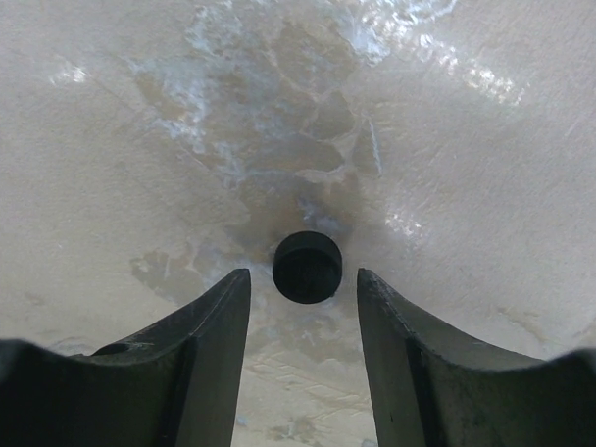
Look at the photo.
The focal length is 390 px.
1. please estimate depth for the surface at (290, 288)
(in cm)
16.2
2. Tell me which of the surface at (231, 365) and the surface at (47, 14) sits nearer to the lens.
surface at (231, 365)
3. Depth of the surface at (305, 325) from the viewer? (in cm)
18.6
